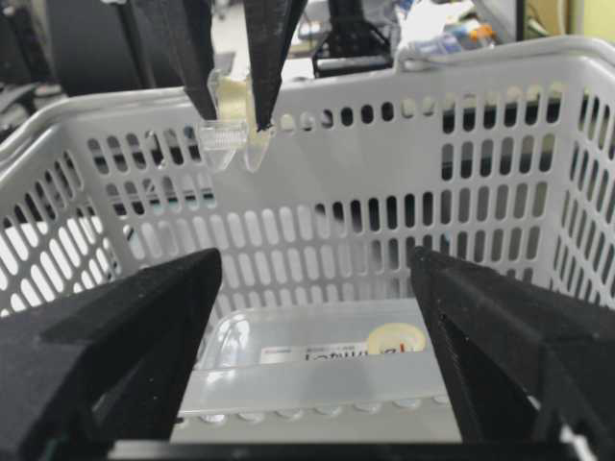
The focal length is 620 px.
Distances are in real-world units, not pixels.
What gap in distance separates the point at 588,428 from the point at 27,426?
67 millimetres

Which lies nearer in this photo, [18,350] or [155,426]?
[18,350]

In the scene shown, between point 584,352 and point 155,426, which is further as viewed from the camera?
point 155,426

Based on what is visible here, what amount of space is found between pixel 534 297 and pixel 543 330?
0.016m

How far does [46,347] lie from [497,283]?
0.257 feet

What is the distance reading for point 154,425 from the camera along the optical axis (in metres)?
0.118

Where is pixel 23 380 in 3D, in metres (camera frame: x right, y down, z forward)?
(-0.036, 0.018, 0.079)

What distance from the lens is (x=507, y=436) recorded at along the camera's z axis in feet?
0.366

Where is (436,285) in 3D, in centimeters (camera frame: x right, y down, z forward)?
(2.9, 1.0, 13.5)

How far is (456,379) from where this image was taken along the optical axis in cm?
12.7

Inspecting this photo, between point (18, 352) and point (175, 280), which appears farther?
point (175, 280)

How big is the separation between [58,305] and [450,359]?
7.8 centimetres

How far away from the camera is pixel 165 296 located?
11.9 centimetres

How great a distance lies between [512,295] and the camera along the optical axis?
0.357ft

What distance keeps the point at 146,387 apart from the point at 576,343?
0.255 feet

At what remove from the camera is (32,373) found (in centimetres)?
8.0

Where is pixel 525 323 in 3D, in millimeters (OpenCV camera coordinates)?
(34, 13, 97)

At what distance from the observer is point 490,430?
0.113 metres

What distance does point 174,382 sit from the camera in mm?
130

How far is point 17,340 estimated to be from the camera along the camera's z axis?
86mm
